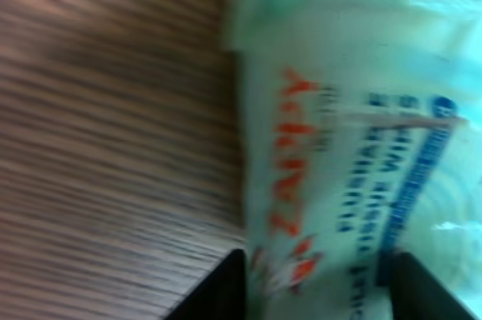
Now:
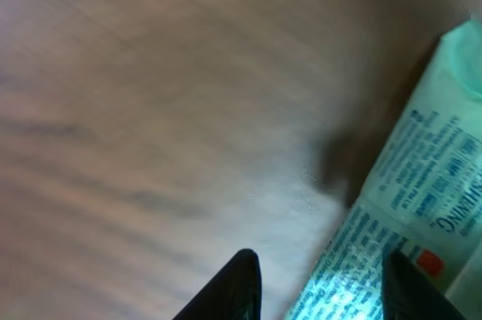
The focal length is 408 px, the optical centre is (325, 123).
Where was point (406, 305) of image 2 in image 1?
on the gripper
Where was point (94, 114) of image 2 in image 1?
out of view
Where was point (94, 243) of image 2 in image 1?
out of view
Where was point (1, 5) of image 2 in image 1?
out of view
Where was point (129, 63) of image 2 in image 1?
out of view
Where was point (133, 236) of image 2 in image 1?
out of view
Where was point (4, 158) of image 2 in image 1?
out of view
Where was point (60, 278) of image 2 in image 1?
out of view
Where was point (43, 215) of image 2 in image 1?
out of view
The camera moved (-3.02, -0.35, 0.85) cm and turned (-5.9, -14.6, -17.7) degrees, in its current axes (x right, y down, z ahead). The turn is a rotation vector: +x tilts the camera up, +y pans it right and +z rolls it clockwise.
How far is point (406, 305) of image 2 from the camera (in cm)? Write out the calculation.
Match in image 1: it moves with the camera, so can't triangulate
Depth ≈ 7.2 cm
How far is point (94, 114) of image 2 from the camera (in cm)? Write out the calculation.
Match in image 1: out of view, so can't triangulate
Depth ≈ 13.0 cm
